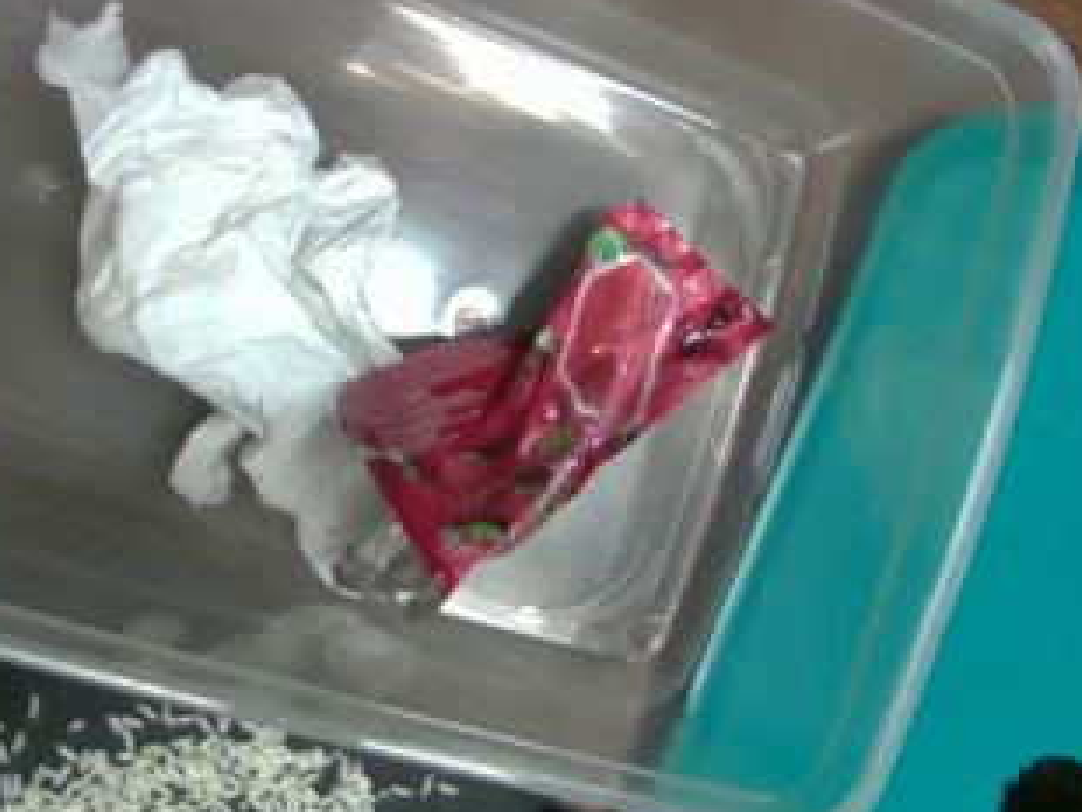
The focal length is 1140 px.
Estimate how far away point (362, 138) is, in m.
0.313
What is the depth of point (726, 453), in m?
0.340
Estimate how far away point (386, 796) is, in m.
0.324
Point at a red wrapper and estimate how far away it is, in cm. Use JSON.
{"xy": [495, 418], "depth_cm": 28.8}
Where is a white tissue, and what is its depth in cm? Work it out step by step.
Location: (229, 236)
Opposite edges: (78, 316), (369, 270)
Apparent span = √((369 - 78)² + (316 - 270)²) = 295 px
Actual span ≈ 7.1 cm
Depth = focal length · actual span / apparent span = 1140 · 7.1 / 295 = 27.4 cm
